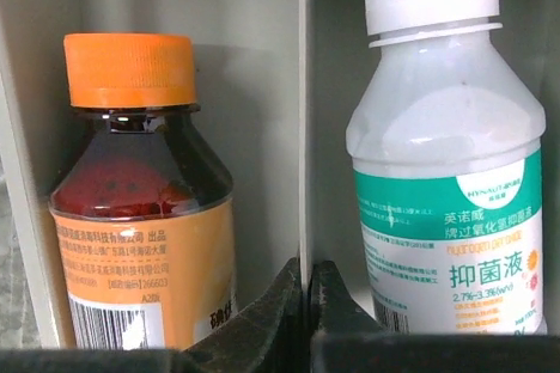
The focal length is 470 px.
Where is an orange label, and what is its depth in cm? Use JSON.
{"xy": [150, 283], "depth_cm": 10.9}
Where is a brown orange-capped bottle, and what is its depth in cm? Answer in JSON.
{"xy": [142, 203], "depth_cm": 10.5}
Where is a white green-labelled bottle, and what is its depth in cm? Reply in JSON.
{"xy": [443, 136], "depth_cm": 9.8}
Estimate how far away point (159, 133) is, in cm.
10.9
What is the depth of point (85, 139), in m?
0.112
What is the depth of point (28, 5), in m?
0.108
